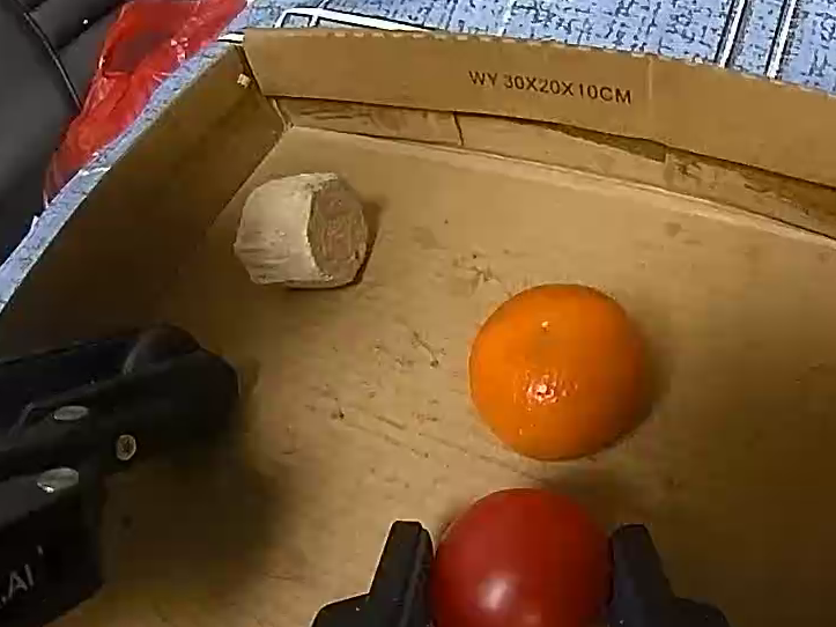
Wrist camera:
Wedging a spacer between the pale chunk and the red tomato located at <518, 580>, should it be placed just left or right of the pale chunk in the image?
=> Right.
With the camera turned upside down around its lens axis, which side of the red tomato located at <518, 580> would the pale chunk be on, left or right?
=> Right.
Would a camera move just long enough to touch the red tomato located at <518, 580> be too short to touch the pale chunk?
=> Yes.
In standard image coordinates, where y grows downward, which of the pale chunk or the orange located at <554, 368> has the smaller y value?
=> The pale chunk.
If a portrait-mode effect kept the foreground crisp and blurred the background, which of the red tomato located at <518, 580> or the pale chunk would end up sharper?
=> The red tomato.
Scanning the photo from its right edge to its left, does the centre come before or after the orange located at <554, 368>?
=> After.
